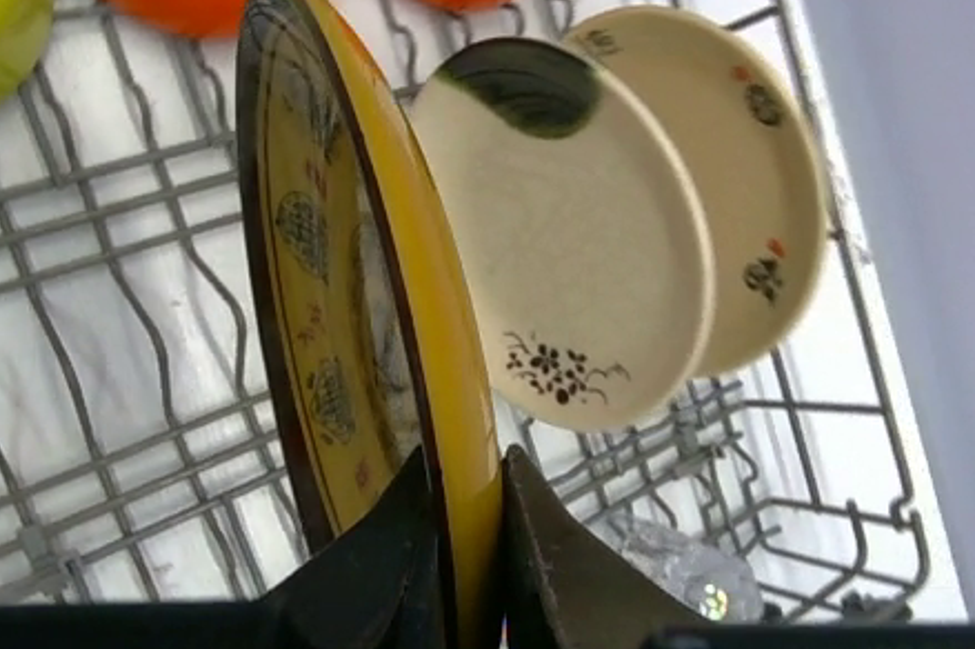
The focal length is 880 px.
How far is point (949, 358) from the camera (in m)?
0.551
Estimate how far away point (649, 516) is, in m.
0.442
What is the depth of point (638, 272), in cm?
31.0
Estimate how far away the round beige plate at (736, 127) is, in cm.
32.6
